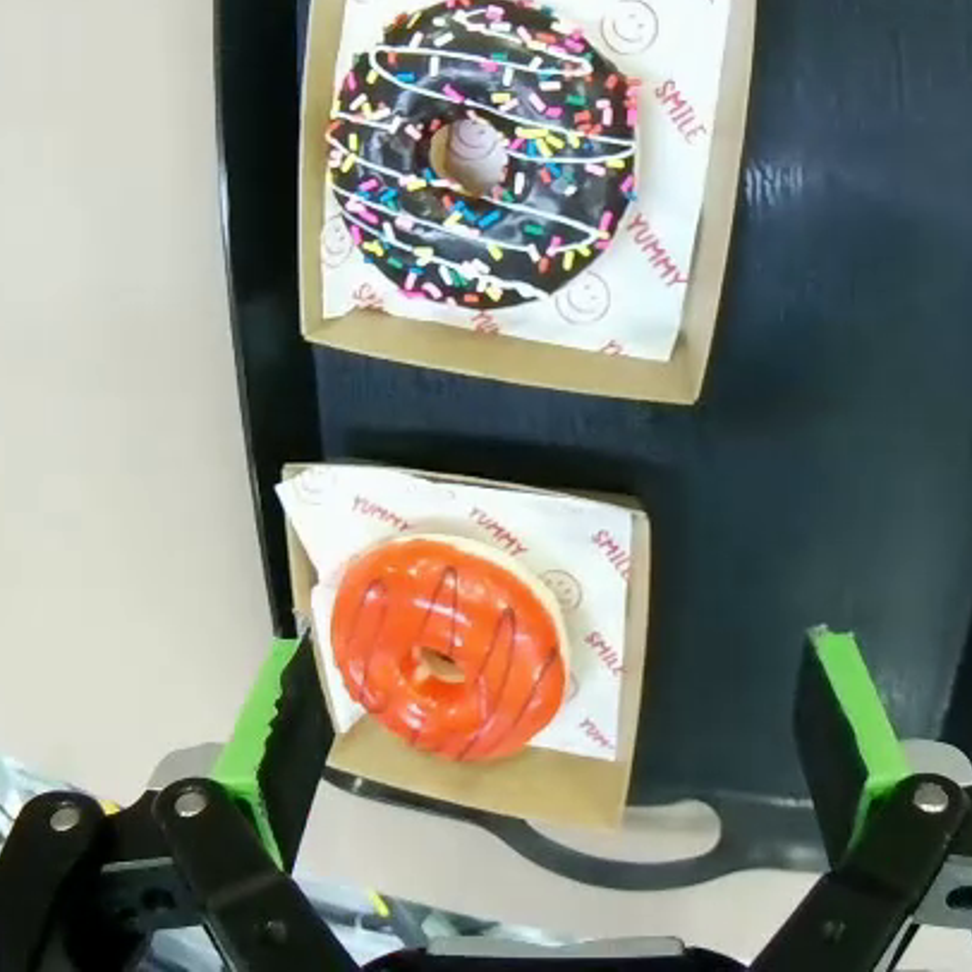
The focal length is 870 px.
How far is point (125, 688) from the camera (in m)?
0.419
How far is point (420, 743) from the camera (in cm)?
31.6
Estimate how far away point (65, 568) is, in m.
0.399
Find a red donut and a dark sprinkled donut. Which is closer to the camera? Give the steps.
Red donut: at (448, 638), depth ~ 29.7 cm
Dark sprinkled donut: at (501, 63), depth ~ 22.8 cm
Comparison: 22.8 < 29.7
Answer: dark sprinkled donut
